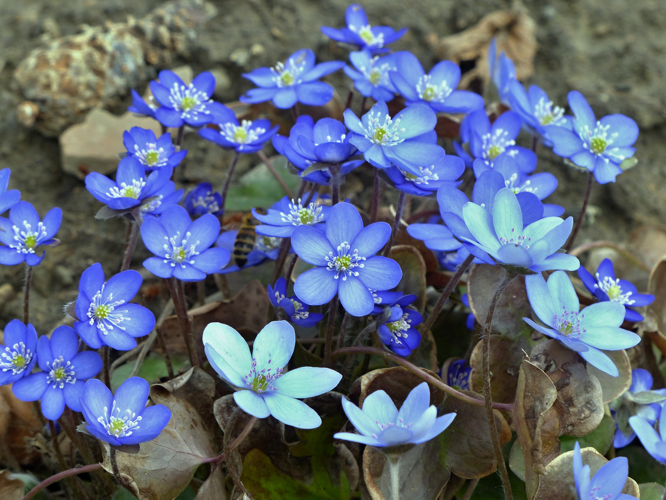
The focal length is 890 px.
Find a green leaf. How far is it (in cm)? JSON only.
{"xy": [593, 437], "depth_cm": 21.4}
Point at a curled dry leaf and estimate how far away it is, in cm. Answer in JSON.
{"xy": [224, 313], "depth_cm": 23.1}
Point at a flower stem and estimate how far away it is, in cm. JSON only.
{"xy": [419, 373], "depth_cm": 19.4}
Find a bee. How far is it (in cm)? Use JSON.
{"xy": [245, 239], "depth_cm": 23.2}
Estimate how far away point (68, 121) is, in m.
0.293
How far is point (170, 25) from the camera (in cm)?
31.3
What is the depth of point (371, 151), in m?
0.192
